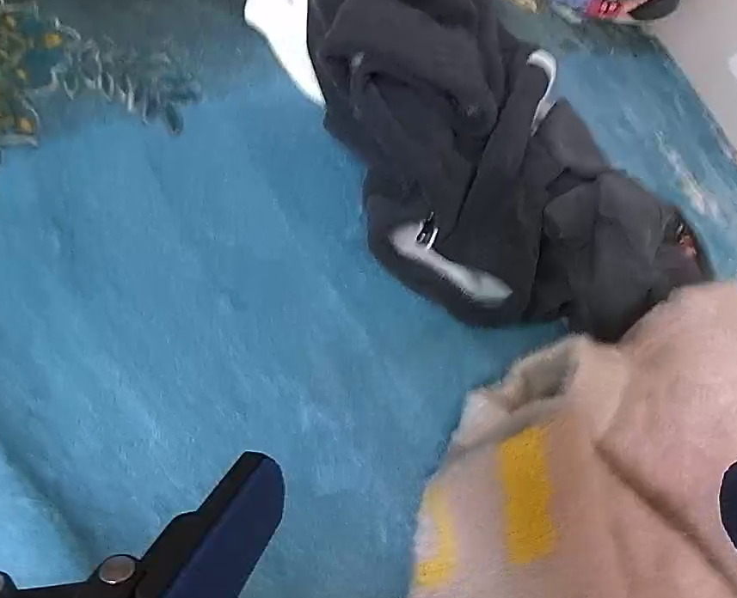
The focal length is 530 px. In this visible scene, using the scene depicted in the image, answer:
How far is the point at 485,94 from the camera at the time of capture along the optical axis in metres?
0.33

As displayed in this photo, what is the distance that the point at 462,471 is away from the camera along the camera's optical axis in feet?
0.86

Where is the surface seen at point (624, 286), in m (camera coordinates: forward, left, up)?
(0.376, -0.198, 0.010)

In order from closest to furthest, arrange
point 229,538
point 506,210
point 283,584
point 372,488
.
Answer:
point 229,538 → point 283,584 → point 372,488 → point 506,210

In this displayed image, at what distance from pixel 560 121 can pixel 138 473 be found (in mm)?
429

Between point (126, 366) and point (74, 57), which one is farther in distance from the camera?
point (74, 57)

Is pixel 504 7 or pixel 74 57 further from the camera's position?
pixel 504 7

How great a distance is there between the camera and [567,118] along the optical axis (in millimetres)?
446

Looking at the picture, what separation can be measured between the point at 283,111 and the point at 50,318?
211 mm

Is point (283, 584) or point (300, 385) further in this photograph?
point (300, 385)

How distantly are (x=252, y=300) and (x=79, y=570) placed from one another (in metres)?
0.16

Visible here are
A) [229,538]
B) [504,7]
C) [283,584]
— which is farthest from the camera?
[504,7]

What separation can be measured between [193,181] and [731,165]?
1316 mm

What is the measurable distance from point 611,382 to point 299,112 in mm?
271

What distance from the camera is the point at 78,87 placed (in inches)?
10.45

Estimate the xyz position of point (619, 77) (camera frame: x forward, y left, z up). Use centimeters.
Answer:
(83.8, -44.8, 42.0)

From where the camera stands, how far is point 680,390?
0.24 metres

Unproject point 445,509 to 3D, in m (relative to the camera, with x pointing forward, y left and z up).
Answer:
(0.253, -0.035, -0.108)

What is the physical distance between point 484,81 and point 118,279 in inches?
10.51

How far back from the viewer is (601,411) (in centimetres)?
25.4

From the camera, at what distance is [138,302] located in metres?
0.24

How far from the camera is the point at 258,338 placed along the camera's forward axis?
267mm

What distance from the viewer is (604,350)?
11.20 inches
